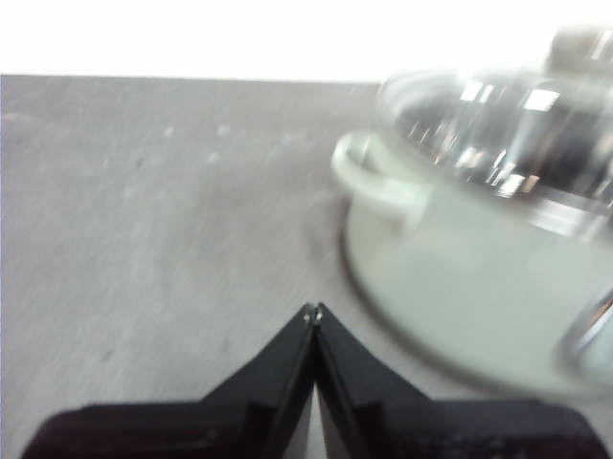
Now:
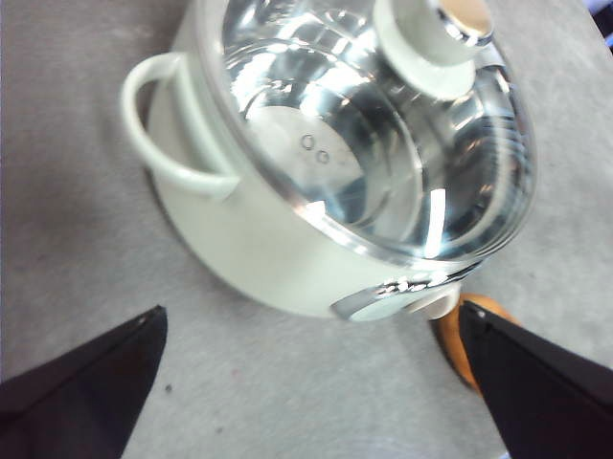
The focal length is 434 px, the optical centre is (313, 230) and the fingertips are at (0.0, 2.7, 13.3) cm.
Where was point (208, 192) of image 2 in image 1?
[400, 212]
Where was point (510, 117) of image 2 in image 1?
out of view
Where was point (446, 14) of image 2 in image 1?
[581, 50]
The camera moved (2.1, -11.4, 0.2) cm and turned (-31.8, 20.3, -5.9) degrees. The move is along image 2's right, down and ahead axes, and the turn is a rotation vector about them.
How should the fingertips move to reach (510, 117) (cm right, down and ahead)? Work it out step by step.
Same point in image 1: out of view, so can't triangulate
Depth: about 31.7 cm
Right of the camera = (x - centre x) * depth / focal length = (510 - 313) * 31.7 / 434 = 14.4 cm
Down from the camera = (y - centre y) * depth / focal length = (117 - 230) * 31.7 / 434 = -8.3 cm
From the fingertips = (right, down, depth) - fingertips = (14.4, -8.3, 31.7) - (0.0, 2.7, 13.3) = (14.4, -11.0, 18.4) cm
Between the fingers? no
